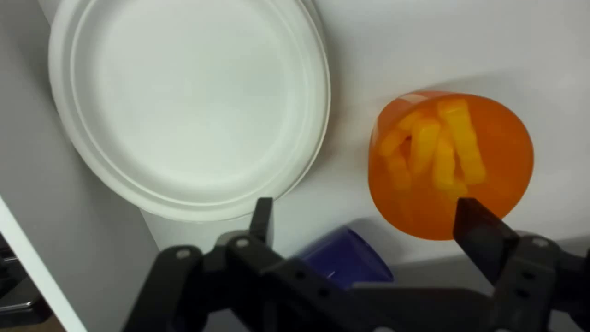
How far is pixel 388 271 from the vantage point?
260mm

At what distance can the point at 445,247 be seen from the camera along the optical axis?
280 mm

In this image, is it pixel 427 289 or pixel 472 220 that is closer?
pixel 427 289

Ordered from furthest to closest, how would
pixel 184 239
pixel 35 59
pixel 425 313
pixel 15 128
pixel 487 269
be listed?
pixel 184 239
pixel 35 59
pixel 15 128
pixel 487 269
pixel 425 313

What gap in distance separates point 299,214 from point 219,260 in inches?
6.66

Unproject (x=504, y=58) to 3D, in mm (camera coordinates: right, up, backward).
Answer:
(135, 70, -219)

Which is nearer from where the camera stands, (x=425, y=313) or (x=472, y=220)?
(x=425, y=313)

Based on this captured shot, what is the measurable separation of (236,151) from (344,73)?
0.092m

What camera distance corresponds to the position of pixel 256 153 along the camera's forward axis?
0.240 m

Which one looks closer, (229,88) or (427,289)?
(427,289)

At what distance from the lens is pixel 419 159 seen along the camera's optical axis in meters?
0.184

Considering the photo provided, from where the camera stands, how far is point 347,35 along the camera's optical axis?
220 millimetres

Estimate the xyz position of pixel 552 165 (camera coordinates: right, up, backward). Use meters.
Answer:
(0.185, 0.001, -0.244)

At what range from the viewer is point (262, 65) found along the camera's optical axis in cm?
21.3

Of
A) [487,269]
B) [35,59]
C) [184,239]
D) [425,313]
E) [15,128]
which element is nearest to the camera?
[425,313]

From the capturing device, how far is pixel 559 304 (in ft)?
0.372

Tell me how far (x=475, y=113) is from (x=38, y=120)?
258 millimetres

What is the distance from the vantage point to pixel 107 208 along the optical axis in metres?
0.255

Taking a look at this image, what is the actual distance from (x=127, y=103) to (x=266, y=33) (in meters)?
0.108

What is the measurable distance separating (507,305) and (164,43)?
0.721ft

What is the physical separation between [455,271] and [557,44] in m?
0.184

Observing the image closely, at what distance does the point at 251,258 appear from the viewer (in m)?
0.107

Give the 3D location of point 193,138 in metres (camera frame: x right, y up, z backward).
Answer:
(-0.073, 0.020, -0.240)
